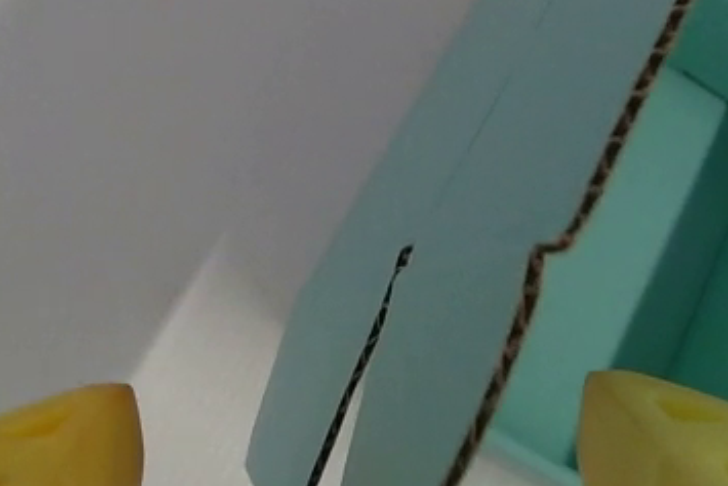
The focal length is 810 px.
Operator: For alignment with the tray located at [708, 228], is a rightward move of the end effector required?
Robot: yes
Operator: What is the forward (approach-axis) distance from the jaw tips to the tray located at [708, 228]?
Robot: 0.151 m
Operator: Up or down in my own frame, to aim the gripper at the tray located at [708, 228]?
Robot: down
